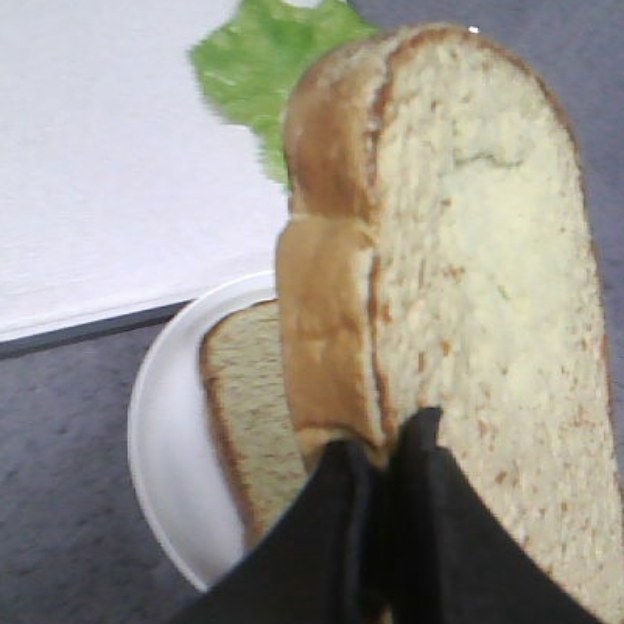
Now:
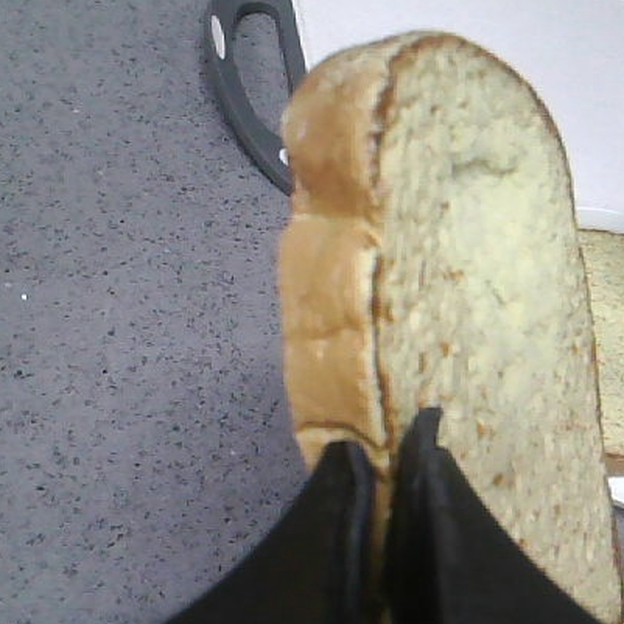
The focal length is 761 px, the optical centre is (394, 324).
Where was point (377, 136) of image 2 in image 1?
moved
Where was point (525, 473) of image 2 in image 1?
moved
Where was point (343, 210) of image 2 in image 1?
moved
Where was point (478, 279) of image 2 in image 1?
moved
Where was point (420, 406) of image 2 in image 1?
moved
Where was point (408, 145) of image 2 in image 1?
moved
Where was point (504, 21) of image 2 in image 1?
[150, 12]
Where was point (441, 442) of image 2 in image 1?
moved
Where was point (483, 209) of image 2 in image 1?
moved
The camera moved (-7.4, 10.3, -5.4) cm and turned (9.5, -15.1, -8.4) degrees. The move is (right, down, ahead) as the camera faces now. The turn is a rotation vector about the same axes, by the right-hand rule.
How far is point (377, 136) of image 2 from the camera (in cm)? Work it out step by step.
Match in image 1: it moved, so can't triangulate
Estimated depth ≈ 12.0 cm
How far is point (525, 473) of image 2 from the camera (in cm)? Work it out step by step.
Match in image 1: it moved, so can't triangulate
Estimated depth ≈ 15.9 cm
